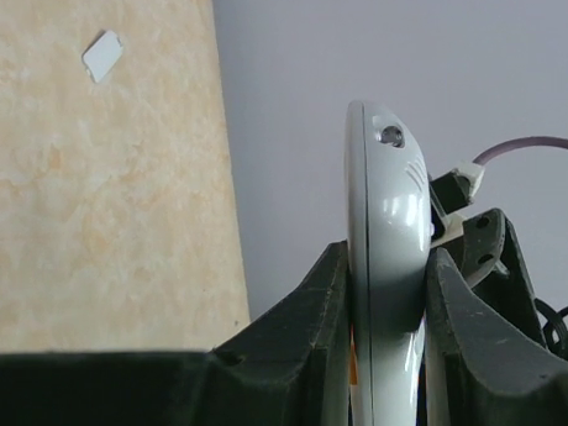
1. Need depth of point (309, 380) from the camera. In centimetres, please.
I'd say 7.2 centimetres.
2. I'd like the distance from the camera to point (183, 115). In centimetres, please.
Roughly 70.7 centimetres from the viewpoint.
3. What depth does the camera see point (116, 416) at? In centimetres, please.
It's roughly 3.5 centimetres from the lens.
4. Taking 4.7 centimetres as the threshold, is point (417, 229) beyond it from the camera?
yes
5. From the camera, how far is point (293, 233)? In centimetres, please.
Roughly 91.3 centimetres from the viewpoint.
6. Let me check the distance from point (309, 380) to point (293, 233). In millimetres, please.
It's about 841 millimetres.
